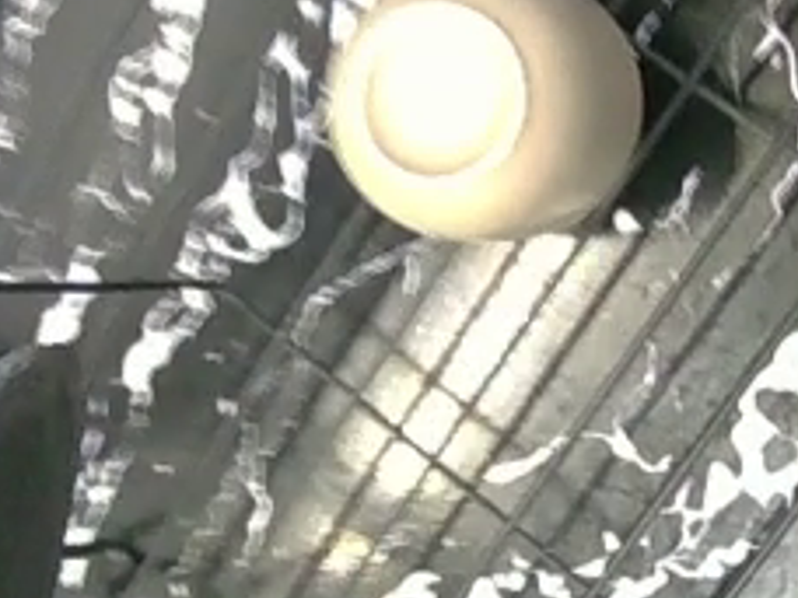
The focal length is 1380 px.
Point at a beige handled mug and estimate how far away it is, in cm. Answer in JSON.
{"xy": [484, 99], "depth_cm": 28.4}
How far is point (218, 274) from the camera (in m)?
0.402
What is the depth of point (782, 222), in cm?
33.9
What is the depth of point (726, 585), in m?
0.345
